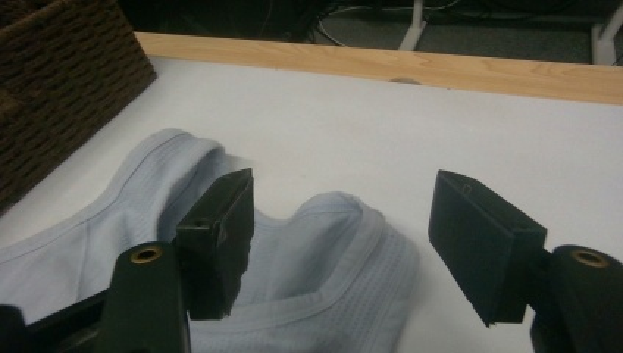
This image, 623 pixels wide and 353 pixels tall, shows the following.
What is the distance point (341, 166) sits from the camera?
27.7 cm

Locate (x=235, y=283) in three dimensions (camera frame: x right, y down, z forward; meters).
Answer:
(-0.019, 0.027, 0.081)

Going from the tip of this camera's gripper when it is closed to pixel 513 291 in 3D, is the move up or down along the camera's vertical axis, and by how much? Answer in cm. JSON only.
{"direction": "down", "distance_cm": 1.9}

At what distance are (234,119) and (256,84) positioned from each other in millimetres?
63

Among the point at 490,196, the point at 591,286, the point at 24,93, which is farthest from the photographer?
the point at 24,93

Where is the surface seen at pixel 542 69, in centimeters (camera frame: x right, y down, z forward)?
(25.8, -11.8, 35.3)

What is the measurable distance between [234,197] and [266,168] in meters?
0.20

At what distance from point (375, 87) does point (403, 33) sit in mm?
1473

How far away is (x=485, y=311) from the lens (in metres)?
0.07

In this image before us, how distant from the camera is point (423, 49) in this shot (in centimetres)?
148.0

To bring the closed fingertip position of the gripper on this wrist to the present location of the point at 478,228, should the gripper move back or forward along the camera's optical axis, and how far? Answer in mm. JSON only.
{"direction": "back", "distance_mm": 36}

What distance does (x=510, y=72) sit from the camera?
0.36 metres

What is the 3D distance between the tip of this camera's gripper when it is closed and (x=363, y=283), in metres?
0.10

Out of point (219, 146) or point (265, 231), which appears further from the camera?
point (219, 146)

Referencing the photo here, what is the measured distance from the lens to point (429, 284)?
8.00 inches

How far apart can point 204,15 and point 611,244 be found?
5.021 feet

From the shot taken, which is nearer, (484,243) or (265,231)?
(484,243)

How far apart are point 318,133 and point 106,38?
257mm

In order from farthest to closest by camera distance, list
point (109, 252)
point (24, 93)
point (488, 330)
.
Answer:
point (24, 93) → point (109, 252) → point (488, 330)

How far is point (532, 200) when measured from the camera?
0.753 ft

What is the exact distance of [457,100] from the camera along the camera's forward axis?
310 mm

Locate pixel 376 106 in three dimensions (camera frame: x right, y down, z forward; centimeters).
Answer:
(6.6, -7.0, 32.2)

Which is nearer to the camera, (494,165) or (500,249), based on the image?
(500,249)

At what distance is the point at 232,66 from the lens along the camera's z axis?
1.347 feet

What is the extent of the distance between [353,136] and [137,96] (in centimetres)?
28.1

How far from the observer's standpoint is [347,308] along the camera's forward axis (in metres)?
0.19

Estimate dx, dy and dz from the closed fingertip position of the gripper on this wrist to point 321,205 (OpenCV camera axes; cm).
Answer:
(-0.2, 1.3, 10.0)
